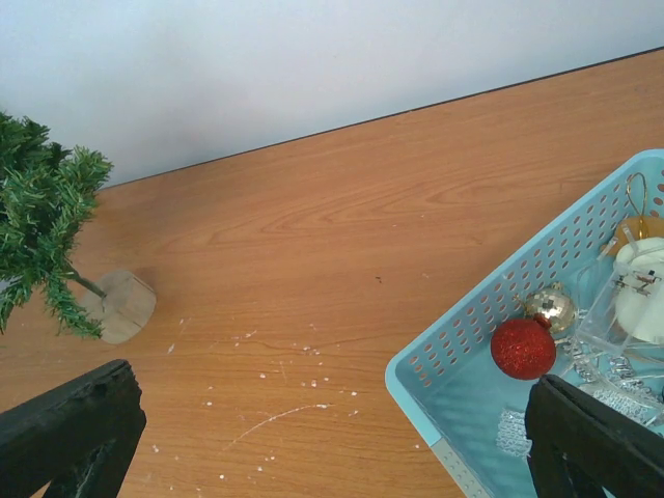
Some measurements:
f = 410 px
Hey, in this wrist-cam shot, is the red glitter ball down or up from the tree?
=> Down.
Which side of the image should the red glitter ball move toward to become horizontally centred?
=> Left.
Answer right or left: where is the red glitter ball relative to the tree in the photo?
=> Right.
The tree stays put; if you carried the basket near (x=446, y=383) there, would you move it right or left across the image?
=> Left.
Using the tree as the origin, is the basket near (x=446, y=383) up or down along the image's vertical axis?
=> Down.
